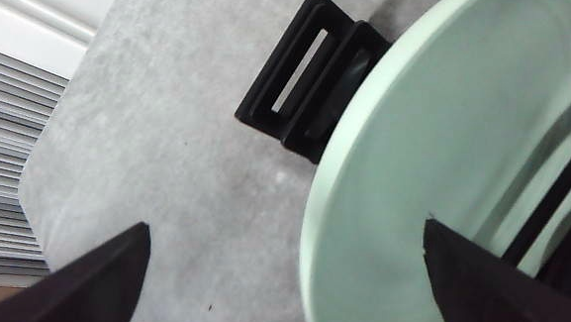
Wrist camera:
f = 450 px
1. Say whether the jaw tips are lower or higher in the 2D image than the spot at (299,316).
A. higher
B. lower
A
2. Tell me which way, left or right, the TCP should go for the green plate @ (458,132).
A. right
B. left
A
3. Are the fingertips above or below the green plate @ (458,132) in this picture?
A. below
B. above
A
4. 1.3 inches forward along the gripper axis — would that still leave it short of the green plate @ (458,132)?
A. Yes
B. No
A
